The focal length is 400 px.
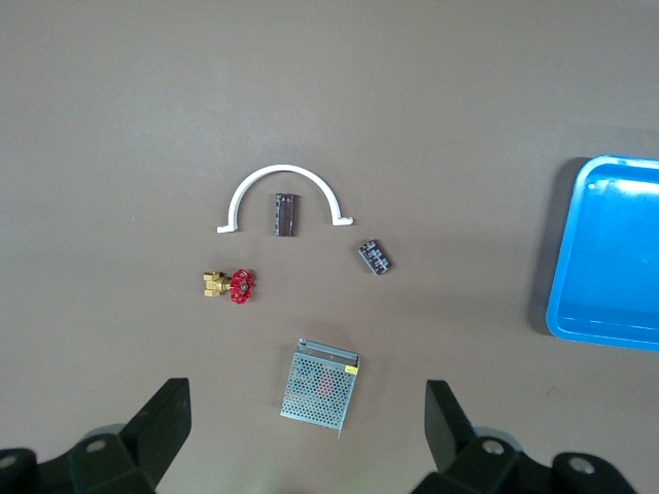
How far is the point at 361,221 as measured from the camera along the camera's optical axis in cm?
59.6

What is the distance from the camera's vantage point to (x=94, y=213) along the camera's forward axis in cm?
62.1

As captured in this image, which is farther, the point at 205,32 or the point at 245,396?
the point at 245,396

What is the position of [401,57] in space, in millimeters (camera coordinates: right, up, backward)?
(95, 270, -552)

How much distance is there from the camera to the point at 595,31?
53.0 centimetres

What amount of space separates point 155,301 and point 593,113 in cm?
70.6

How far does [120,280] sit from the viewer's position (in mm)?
637

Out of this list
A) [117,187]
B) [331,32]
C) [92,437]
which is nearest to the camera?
[92,437]

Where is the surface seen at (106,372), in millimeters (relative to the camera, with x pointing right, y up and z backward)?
(-381, -203, -667)

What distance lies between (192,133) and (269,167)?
131 millimetres

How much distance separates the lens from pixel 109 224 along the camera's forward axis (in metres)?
0.622

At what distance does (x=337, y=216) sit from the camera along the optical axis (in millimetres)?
573

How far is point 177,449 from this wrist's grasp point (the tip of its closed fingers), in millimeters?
52

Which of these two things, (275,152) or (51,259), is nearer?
(275,152)

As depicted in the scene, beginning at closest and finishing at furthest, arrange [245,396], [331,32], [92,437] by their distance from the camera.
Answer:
1. [92,437]
2. [331,32]
3. [245,396]

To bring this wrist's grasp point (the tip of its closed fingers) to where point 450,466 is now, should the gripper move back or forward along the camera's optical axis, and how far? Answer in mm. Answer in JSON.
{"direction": "back", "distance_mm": 69}

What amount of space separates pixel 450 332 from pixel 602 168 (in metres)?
0.313

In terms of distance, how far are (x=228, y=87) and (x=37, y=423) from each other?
2.166 ft

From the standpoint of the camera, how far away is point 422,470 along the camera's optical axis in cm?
65.9

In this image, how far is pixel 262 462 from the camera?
2.223 ft

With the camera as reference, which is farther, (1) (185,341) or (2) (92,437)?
(1) (185,341)

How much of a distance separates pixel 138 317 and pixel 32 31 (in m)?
0.451

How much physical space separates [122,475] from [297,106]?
550 mm

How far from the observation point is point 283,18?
1.814 ft

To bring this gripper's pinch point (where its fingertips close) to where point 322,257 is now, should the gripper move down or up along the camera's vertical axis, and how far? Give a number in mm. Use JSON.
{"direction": "up", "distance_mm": 52}

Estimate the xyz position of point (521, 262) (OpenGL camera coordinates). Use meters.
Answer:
(0.280, -0.017, -0.590)

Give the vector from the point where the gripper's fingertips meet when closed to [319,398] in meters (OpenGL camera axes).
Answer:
(-0.010, -0.166, -0.452)
